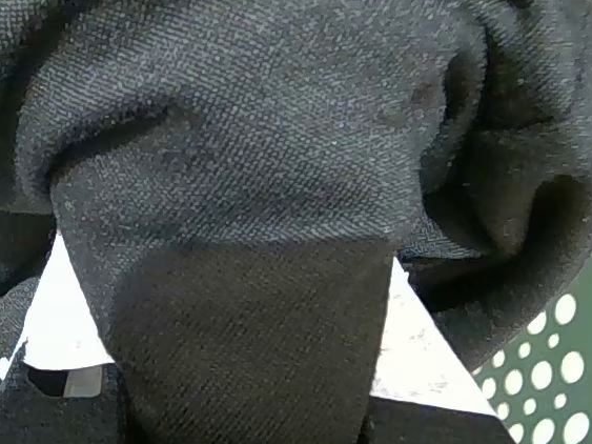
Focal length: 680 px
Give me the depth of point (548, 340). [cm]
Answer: about 50.7 cm
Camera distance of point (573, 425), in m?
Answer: about 0.461 m
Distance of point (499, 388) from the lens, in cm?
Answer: about 54.4 cm
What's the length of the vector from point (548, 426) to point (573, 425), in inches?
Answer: about 1.0 in
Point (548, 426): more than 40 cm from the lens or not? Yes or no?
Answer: yes
